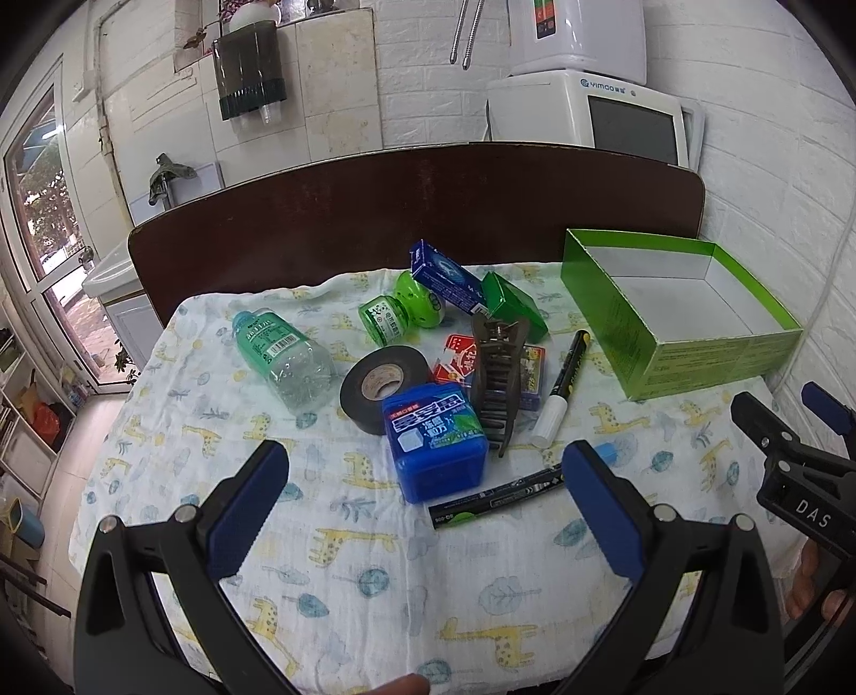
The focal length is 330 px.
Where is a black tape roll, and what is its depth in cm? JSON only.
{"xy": [396, 365], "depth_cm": 25.6}
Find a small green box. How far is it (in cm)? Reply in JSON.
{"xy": [506, 302], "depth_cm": 27.0}
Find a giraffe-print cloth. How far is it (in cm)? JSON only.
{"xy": [349, 587], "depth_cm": 15.4}
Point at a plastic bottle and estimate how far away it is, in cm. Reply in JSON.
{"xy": [295, 365], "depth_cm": 23.0}
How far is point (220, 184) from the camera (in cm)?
68.8
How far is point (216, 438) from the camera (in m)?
0.242
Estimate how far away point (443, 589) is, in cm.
15.2
